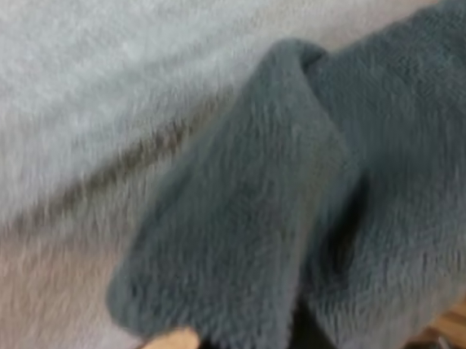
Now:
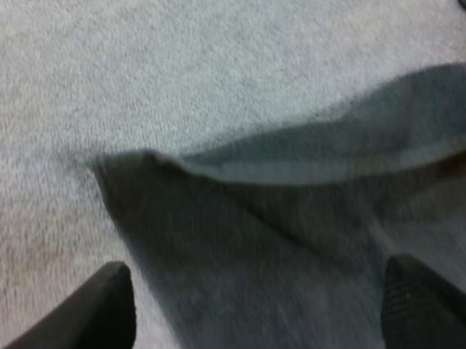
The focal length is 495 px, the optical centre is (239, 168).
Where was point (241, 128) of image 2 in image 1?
out of view
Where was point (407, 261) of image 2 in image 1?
on the gripper
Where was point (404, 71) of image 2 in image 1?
out of view
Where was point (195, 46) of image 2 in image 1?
out of view
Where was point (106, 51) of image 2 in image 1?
out of view
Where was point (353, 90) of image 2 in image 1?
out of view
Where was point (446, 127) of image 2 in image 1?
out of view
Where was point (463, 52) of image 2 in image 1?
out of view
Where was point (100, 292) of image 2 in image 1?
on the gripper
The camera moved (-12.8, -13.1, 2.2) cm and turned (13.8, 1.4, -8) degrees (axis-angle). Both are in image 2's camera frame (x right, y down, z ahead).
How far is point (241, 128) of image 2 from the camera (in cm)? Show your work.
In image 1: out of view, so can't triangulate
Depth ≈ 31.5 cm
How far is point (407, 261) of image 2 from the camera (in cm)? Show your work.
In image 1: it moves with the camera, so can't triangulate
Depth ≈ 9.6 cm
